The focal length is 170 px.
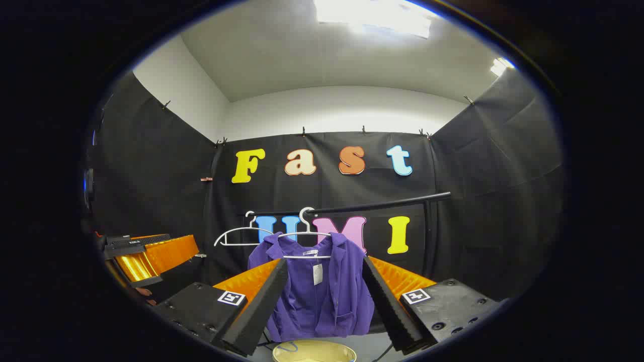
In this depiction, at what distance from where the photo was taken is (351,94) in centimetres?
188.4

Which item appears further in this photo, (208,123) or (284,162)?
(208,123)

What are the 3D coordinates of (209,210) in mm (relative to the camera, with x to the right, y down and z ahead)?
(-887, 229, 1013)

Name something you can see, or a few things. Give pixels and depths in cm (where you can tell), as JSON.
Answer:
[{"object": "empty white hanger", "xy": [240, 235]}, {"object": "paper tag", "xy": [317, 274], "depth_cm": 48.1}, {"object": "hamper", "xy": [314, 352]}]

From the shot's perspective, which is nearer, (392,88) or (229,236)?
(229,236)

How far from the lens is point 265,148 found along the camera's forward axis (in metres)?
1.22

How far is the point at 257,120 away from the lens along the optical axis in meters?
1.76

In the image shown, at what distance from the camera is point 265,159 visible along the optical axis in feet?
3.88

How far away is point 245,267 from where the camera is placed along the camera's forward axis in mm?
934

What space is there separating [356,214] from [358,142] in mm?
644

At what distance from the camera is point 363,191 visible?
107.5cm

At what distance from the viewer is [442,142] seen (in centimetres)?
106.7

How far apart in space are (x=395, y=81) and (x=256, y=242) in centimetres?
288.8

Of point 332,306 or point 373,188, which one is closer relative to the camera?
point 332,306

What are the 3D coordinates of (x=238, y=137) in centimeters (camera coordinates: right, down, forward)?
(-104.0, -66.7, 169.2)

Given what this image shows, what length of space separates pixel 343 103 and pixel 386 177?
4.418 feet

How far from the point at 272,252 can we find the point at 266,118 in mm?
1854

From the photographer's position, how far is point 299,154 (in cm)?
119.8
